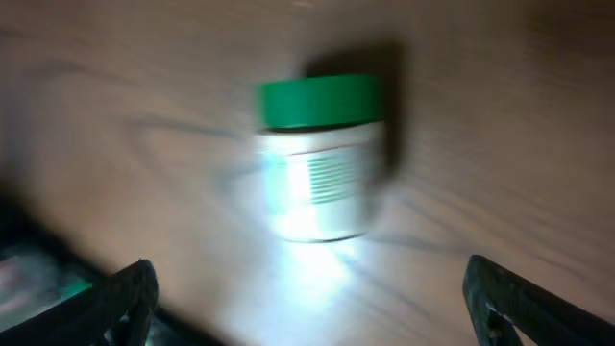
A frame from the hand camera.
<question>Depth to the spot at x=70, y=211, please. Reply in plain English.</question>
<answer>Estimated at 32 cm.</answer>
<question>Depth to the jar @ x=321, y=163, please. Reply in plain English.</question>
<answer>Estimated at 16 cm.</answer>
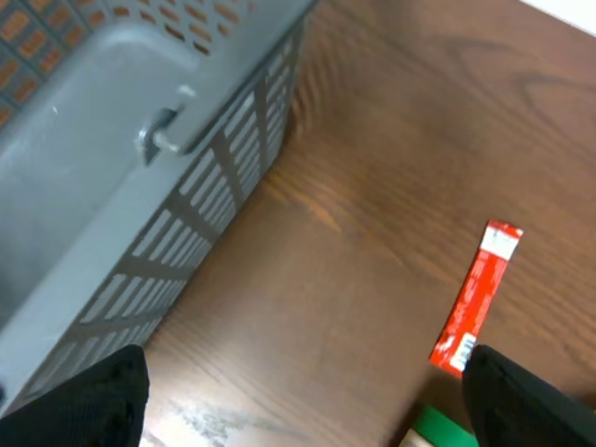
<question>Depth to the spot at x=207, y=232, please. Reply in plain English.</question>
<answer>Estimated at 31 cm.</answer>
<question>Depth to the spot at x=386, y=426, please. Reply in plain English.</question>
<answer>Estimated at 37 cm.</answer>
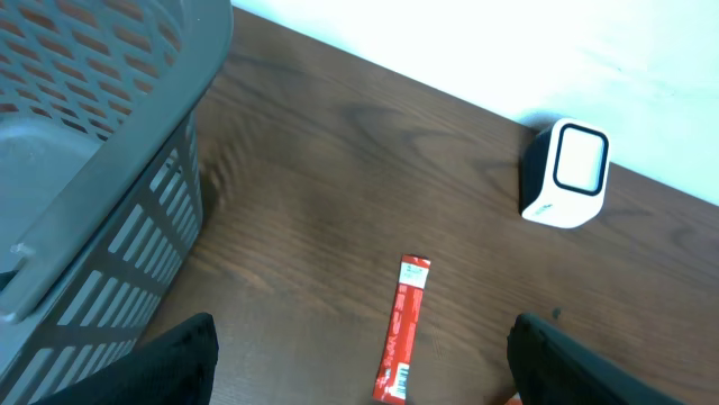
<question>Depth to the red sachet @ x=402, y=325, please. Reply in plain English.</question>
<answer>Estimated at 40 cm.</answer>
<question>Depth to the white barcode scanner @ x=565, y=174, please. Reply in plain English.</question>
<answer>Estimated at 45 cm.</answer>
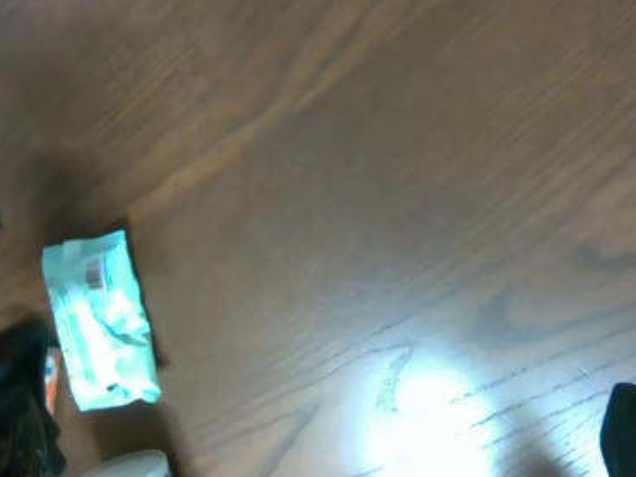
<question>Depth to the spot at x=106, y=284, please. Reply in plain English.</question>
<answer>Estimated at 41 cm.</answer>
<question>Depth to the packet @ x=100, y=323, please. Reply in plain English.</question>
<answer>Estimated at 41 cm.</answer>
